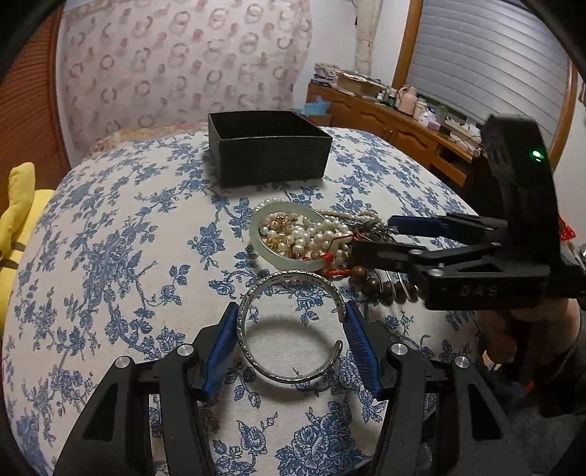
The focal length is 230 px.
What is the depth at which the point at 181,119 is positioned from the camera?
5.270 ft

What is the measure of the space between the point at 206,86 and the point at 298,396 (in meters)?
2.192

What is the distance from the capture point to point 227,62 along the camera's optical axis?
1.402m

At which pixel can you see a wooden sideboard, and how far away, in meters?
(403, 124), 1.203 meters

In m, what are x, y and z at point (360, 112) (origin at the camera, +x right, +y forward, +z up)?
(0.532, 1.469, 1.066)

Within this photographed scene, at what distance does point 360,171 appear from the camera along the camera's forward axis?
312 mm

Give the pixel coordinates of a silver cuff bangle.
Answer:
(252, 340)

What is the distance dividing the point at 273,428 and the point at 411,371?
0.264ft

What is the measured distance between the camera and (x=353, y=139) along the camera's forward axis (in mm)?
427

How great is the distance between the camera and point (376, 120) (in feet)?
4.506

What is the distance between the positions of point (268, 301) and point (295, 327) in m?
0.026

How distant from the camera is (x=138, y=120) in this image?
4.555 ft

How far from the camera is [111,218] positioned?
0.581 feet

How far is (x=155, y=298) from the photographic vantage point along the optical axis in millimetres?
133

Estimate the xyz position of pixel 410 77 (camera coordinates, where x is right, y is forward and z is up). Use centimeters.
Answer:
(103.7, 134.7, 151.4)

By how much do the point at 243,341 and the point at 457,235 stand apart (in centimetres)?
18.4

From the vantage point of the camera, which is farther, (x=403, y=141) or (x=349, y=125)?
(x=349, y=125)

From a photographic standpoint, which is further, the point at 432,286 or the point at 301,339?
the point at 301,339

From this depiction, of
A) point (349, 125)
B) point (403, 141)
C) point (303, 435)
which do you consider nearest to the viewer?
point (303, 435)
